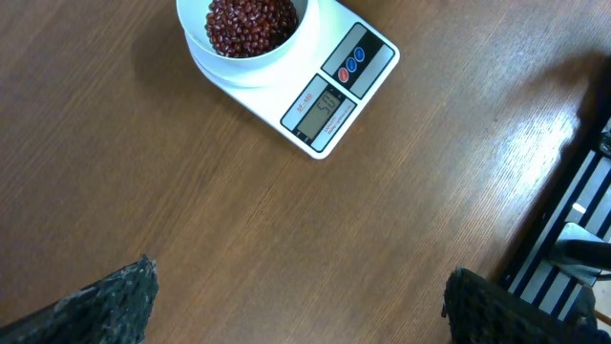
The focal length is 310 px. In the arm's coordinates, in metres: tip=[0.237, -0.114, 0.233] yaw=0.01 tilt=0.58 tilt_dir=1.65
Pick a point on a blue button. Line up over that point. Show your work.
Blue button: pixel (350, 63)
Where the gripper would land: (315, 230)
Error right in the picture ≈ 0.038 m
Error up in the picture ≈ 0.180 m
Picture right, in the arm's axes = (cos(yaw), sin(yaw)) = (cos(0.01), sin(0.01)) = (1.000, 0.010)
Picture up, in the arm's axes = (-sin(yaw), cos(yaw)) = (-0.010, 1.000)
Move = error right · picture right + error up · picture up = 0.038 · (1.000, 0.010) + 0.180 · (-0.010, 1.000) = (0.036, 0.180) m
New position = tip + move = (0.237, -0.114) + (0.036, 0.180) = (0.273, 0.066) m
Length of the move = √(0.036² + 0.180²) = 0.184 m
Already lined up (within 0.02 m)? 0.184 ≥ 0.02, so no
